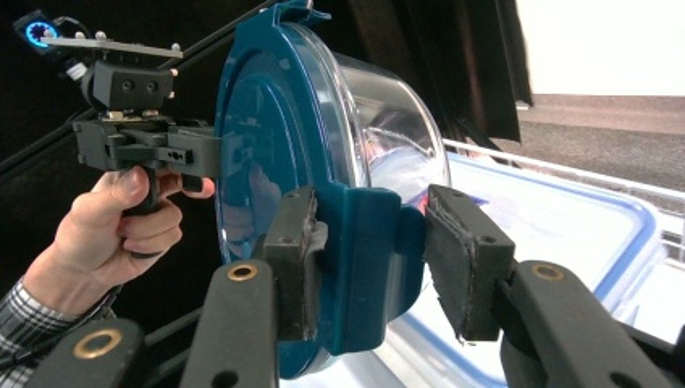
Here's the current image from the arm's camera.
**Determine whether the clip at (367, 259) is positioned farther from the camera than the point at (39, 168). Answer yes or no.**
no

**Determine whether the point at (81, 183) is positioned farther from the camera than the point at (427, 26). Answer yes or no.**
no

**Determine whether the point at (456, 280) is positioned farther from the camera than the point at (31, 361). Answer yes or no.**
no

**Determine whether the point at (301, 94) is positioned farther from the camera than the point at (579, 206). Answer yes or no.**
no

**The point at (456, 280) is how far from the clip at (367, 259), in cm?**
2.3 cm

